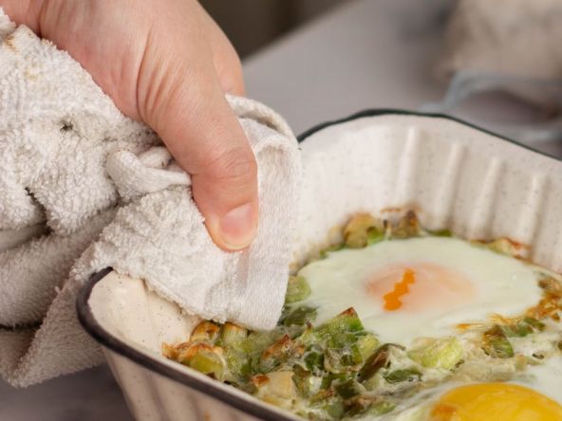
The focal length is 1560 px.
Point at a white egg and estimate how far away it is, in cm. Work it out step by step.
Location: (420, 286)
Opposite edges: (311, 288), (537, 284)
Size in the image = √((537 − 311)² + (288 − 284)²) = 226 px
True size ≈ 8.9 cm
Depth = focal length × true size / size in the image = 1560 × 8.9 / 226 = 61.4 cm
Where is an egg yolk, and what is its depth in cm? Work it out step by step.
Location: (419, 286)
Opposite edges: (365, 284), (473, 288)
Size in the image = √((473 − 365)² + (288 − 284)²) = 108 px
True size ≈ 4.2 cm
Depth = focal length × true size / size in the image = 1560 × 4.2 / 108 = 60.7 cm
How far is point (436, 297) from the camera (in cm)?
60.7
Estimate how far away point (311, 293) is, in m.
0.616
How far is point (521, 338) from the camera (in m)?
0.589
